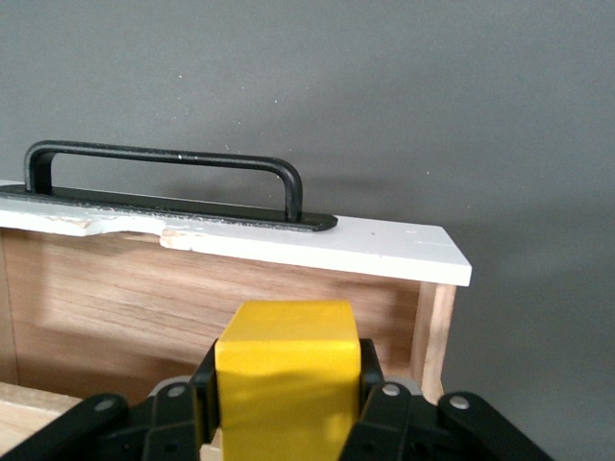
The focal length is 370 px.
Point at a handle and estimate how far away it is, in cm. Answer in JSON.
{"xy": [39, 156], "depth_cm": 20.8}
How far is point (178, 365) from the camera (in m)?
0.258
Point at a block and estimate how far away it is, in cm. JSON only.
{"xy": [286, 354], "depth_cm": 12.5}
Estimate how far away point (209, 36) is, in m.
0.323
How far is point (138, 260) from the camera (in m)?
0.246
